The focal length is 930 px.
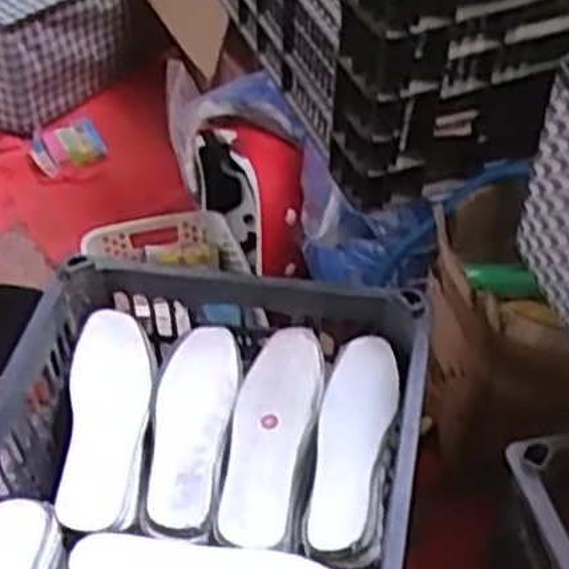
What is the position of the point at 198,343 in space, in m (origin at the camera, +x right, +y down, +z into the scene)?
(-0.080, 0.056, 0.862)

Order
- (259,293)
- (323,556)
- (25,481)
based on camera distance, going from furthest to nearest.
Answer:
(259,293), (25,481), (323,556)

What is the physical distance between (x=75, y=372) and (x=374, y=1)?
1.349 ft

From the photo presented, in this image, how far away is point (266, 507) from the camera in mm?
739

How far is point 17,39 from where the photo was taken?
1.514 m

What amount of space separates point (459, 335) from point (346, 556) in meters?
0.313

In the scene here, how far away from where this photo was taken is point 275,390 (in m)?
0.830

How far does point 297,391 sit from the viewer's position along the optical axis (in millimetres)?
826

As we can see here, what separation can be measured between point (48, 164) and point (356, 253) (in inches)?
26.92

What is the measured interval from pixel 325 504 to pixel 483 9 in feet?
1.376

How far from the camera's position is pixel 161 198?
143.0 cm

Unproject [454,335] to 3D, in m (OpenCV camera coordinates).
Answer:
(0.170, 0.053, 0.940)

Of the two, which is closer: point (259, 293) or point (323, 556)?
point (323, 556)

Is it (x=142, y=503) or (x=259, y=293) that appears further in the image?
(x=259, y=293)

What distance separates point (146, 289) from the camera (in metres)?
0.892

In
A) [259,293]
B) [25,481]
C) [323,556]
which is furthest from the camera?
[259,293]

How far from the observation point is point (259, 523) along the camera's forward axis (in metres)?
0.726

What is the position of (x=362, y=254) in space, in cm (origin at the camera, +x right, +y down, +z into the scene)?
(8.4, -2.9, 103.0)

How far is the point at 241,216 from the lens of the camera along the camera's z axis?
1.284m

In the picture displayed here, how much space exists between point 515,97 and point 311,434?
1.184 feet

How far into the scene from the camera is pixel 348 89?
865 mm

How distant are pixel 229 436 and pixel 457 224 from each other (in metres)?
0.322

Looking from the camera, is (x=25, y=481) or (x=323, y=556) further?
(x=25, y=481)
